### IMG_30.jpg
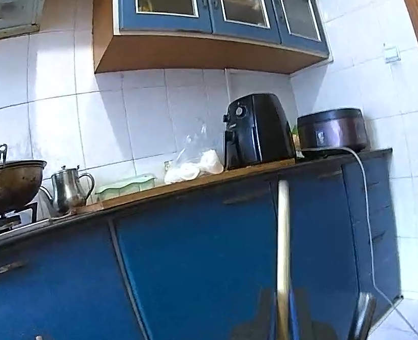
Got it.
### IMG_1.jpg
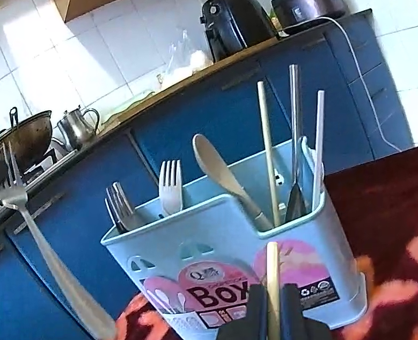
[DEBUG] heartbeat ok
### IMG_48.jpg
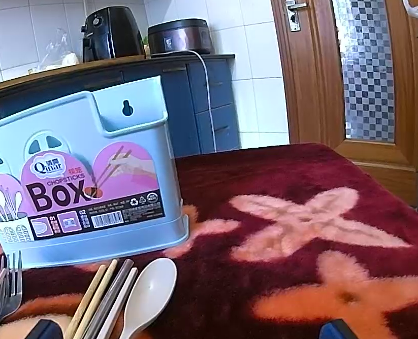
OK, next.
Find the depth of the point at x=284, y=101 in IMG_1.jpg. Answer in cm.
Approx. 103.6cm

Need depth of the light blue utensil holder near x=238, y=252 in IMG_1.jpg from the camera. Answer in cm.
Approx. 22.5cm

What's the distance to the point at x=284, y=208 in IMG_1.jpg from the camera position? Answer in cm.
Approx. 26.0cm

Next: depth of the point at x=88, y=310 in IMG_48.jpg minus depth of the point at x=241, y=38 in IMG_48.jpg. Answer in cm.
Approx. -139.2cm

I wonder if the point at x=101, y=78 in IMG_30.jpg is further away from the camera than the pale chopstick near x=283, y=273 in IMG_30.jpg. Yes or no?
Yes

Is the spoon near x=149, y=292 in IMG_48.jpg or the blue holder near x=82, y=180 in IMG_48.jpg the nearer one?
The spoon

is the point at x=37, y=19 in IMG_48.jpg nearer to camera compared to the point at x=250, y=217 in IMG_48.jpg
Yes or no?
No

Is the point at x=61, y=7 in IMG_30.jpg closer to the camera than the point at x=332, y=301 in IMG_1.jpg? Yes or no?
No

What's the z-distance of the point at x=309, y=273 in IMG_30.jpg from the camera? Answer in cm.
Approx. 93.7cm

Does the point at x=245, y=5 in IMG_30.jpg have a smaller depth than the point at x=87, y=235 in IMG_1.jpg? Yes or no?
No

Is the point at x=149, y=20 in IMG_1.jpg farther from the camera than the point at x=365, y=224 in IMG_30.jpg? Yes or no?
Yes

